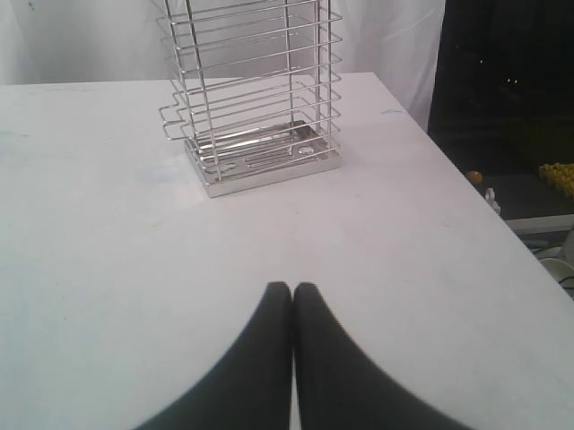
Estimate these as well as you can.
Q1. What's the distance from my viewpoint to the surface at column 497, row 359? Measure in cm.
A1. 30 centimeters

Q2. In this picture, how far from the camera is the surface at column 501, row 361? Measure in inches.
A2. 12 inches

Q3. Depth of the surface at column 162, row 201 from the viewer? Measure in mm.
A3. 440 millimeters

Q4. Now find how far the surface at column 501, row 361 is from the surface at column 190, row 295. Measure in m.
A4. 0.22 meters

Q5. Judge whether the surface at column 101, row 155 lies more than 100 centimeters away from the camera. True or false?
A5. false

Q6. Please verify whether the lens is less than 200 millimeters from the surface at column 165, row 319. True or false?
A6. false

